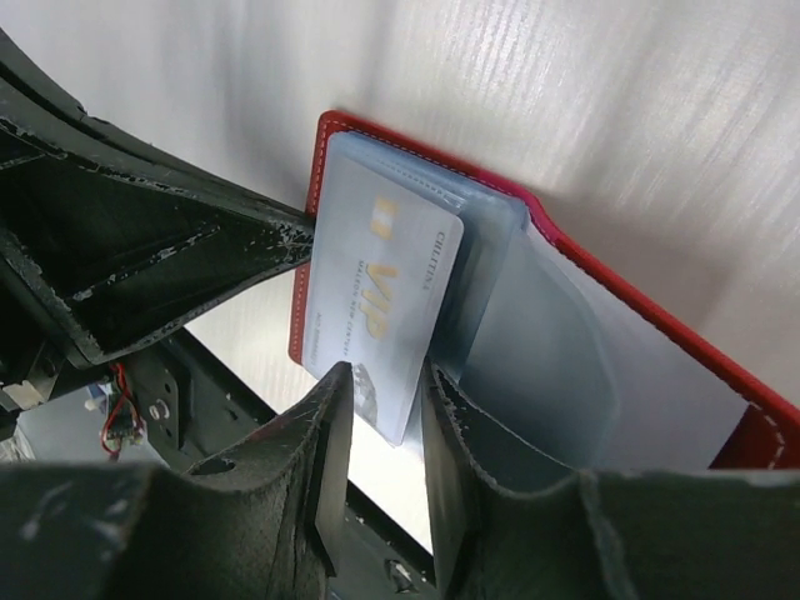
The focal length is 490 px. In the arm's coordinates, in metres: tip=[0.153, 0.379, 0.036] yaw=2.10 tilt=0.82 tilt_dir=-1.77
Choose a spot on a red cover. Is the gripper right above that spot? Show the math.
Red cover: at (765, 440)
Spot straight below the gripper: (402, 362)
Offset right in the image ≈ 0.093 m
Offset up in the image ≈ 0.006 m (measured parallel to the ground, though from here the point appears below the landing spot)
Image right, in the arm's axes = (cos(yaw), sin(yaw)) = (cos(2.10), sin(2.10)) = (-0.505, 0.863)
Image up, in the arm's axes = (-sin(yaw), cos(yaw)) = (-0.863, -0.505)
Move = offset right × image right + offset up × image up = 0.093 × (-0.505, 0.863) + 0.006 × (-0.863, -0.505) = (-0.052, 0.077) m
Goal = tip + move = (0.153, 0.379) + (-0.052, 0.077) = (0.101, 0.456) m
Length of the move = √((-0.052)² + 0.077²) = 0.093 m
Lined up (within 0.02 m)? 0.093 ≥ 0.02, so no
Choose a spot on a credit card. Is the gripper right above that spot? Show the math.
Credit card: at (384, 253)
Spot straight below the gripper: (402, 362)
Offset right in the image ≈ -0.008 m
Offset up in the image ≈ 0.034 m
Image right, in the arm's axes = (cos(yaw), sin(yaw)) = (cos(2.10), sin(2.10)) = (-0.505, 0.863)
Image up, in the arm's axes = (-sin(yaw), cos(yaw)) = (-0.863, -0.505)
Move = offset right × image right + offset up × image up = -0.008 × (-0.505, 0.863) + 0.034 × (-0.863, -0.505) = (-0.025, -0.024) m
Goal = tip + move = (0.153, 0.379) + (-0.025, -0.024) = (0.128, 0.355) m
Length of the move = √((-0.025)² + (-0.024)²) = 0.035 m
Lined up (within 0.02 m)? 0.035 ≥ 0.02, so no
